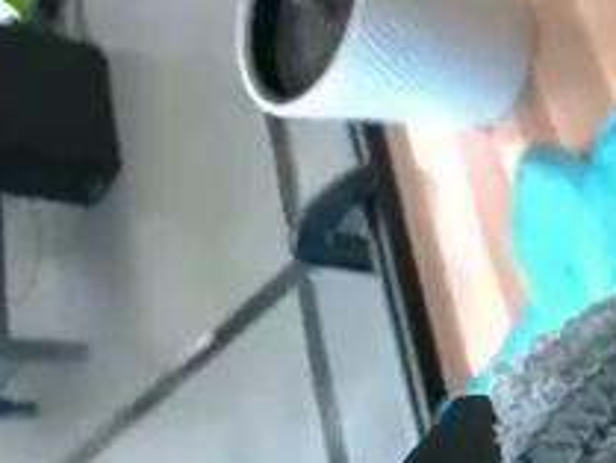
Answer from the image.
[INFO] farther item, the point at <131, 364> vs the point at <361, 390>: point at <131, 364>
[INFO] depth order the point at <10, 269> vs the point at <487, 154> - farther: point at <10, 269>
[INFO] the point at <145, 169> depth (from camera) (metres): 3.29
[INFO] range the point at <175, 358> to the point at <458, 246> (metres): 2.42
[INFO] closer to camera (the point at <458, 246> vs the point at <175, 358>): point at <458, 246>
